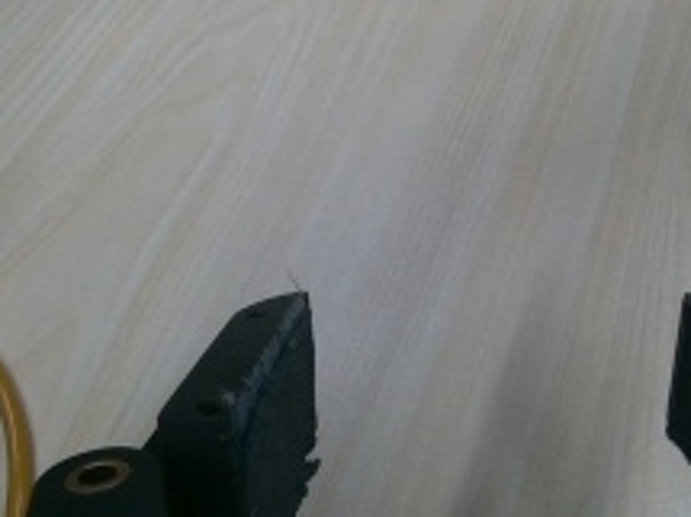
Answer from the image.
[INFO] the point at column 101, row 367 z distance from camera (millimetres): 195
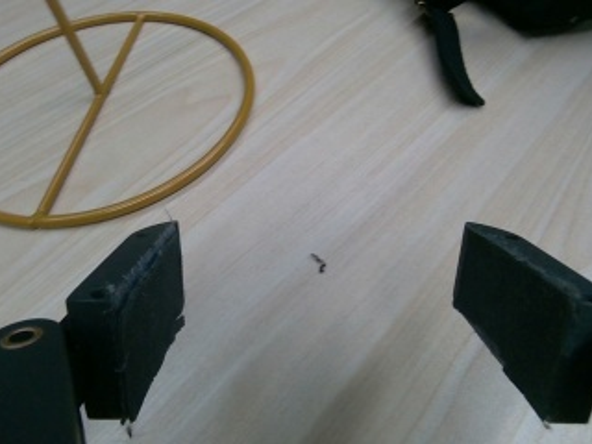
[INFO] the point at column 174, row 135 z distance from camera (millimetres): 191
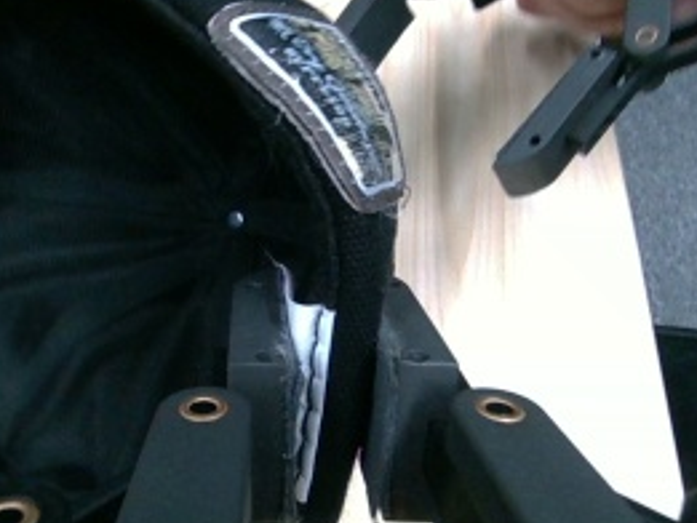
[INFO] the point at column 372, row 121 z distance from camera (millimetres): 77
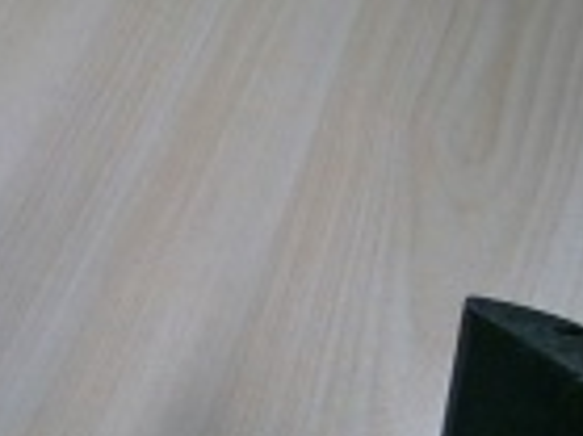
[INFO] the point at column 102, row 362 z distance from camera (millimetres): 174
